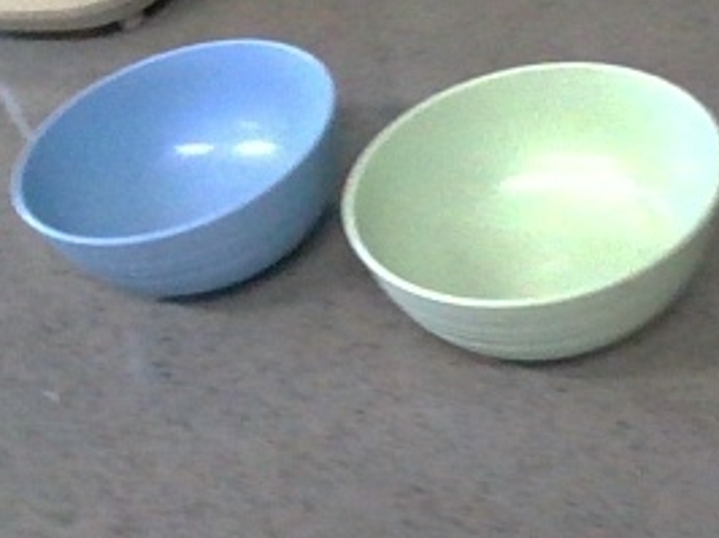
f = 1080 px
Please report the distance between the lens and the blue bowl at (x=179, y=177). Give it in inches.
18.8 inches

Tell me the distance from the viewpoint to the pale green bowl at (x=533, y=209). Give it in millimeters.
425 millimeters

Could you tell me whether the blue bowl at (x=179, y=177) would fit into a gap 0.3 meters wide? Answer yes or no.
Yes

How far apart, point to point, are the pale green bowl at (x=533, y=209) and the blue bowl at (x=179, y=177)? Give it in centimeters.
16.7 centimeters

